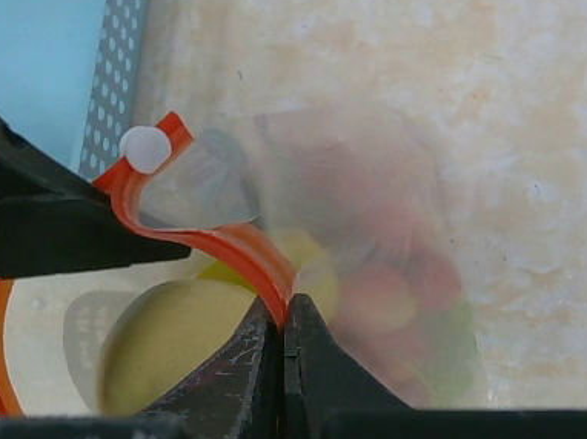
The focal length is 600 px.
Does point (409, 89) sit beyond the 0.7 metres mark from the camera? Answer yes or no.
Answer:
no
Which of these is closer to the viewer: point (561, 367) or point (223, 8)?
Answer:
point (561, 367)
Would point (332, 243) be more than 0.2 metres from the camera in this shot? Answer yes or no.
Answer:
yes
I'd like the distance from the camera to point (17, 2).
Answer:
roughly 0.438 metres
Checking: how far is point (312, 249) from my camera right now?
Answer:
roughly 0.389 metres
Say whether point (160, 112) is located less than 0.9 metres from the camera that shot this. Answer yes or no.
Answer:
yes
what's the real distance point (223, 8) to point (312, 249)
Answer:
roughly 0.184 metres
